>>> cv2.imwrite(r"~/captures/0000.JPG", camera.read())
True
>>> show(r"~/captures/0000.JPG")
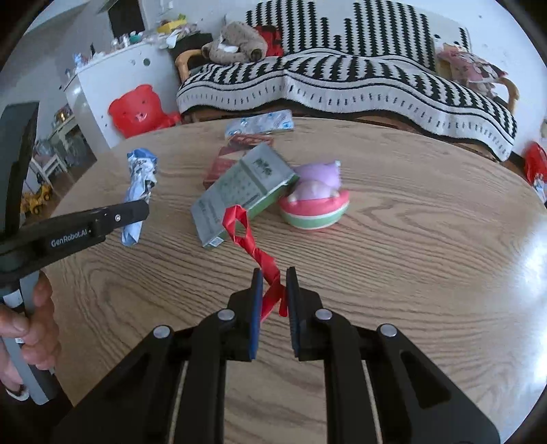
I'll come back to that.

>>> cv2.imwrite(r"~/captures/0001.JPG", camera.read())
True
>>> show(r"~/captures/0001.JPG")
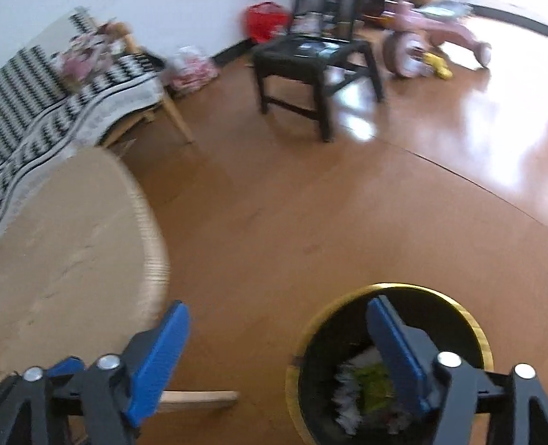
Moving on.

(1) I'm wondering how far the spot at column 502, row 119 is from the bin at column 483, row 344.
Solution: 97 cm
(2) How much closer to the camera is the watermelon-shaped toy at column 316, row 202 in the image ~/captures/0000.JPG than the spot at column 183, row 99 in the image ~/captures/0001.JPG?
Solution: 149 cm
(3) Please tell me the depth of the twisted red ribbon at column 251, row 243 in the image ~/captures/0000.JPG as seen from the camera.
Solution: 14 cm
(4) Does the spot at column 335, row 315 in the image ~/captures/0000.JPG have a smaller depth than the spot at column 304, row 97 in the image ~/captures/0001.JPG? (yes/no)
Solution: yes
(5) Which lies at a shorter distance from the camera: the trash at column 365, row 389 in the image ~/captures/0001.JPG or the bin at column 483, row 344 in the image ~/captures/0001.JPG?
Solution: the bin
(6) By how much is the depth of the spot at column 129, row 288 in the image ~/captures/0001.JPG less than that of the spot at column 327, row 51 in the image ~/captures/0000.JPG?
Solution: 64 cm
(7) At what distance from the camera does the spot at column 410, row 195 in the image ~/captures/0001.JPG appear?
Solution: 72 cm
